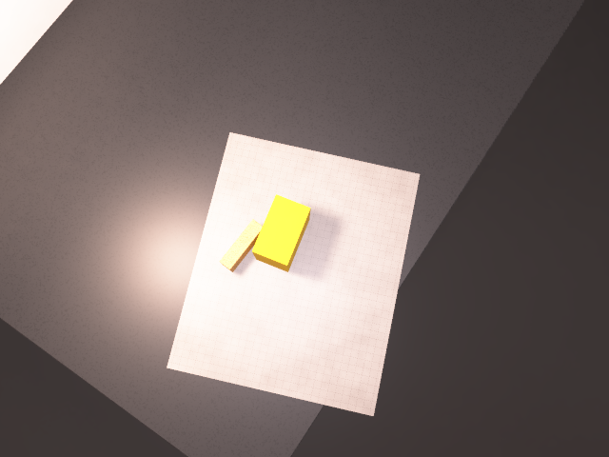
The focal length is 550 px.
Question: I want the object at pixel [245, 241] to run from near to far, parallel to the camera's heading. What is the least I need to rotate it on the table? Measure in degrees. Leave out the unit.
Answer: 33

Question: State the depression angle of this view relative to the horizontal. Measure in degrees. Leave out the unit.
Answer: 79

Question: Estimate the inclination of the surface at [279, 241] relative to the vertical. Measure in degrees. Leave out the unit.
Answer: 90

